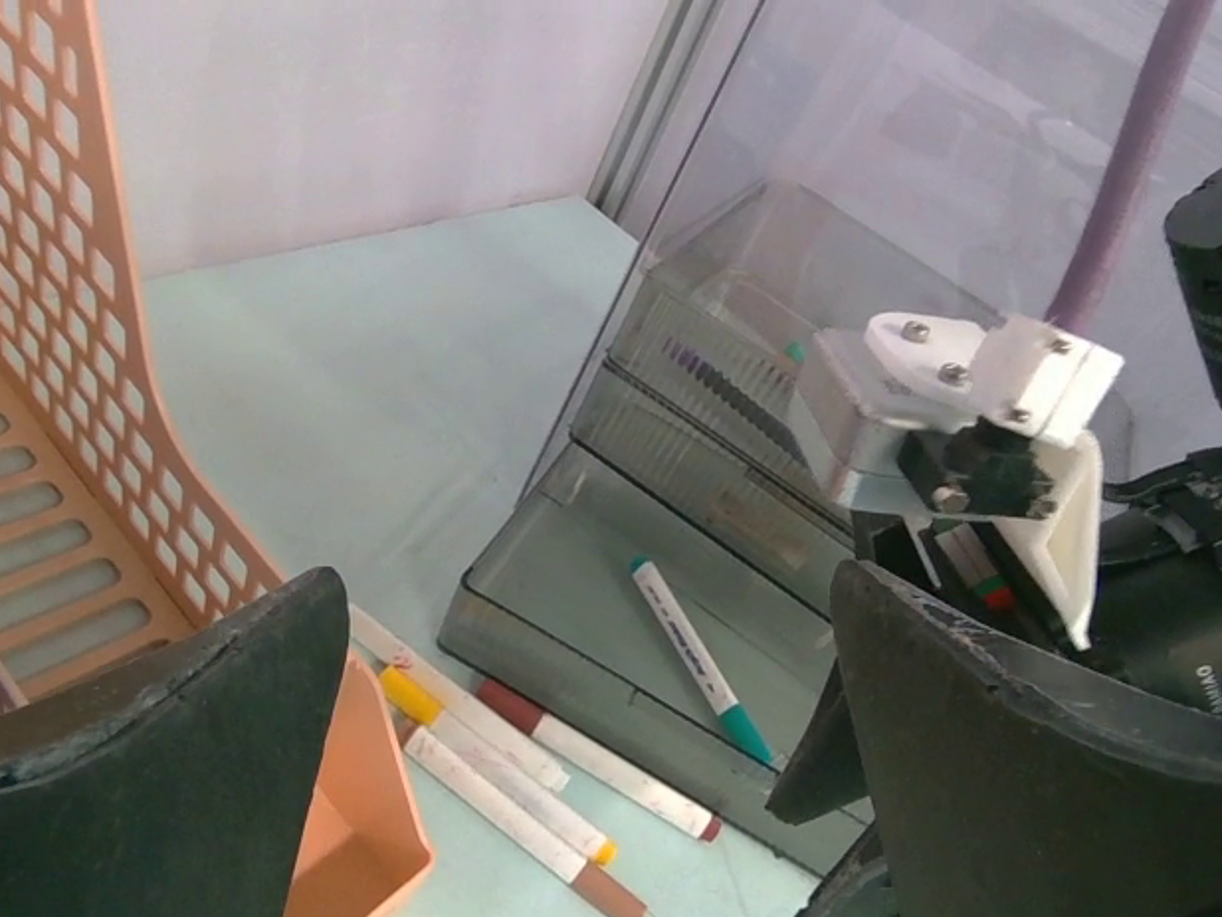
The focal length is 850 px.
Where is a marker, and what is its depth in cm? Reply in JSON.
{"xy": [563, 741], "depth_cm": 37.6}
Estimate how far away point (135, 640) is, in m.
0.34
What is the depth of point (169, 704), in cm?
8.8
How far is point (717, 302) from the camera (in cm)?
40.7
